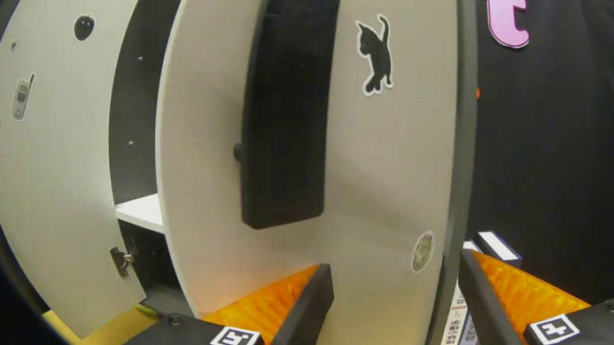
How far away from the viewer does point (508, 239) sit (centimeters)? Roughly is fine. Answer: 67 cm.
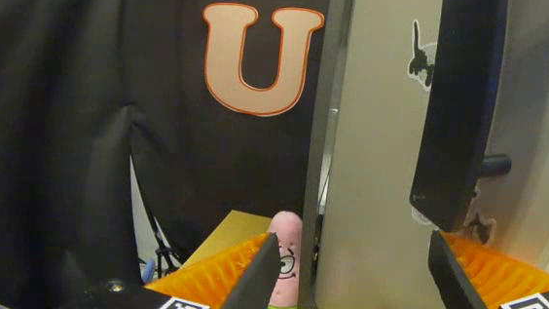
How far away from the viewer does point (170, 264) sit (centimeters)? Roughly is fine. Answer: 101 cm.
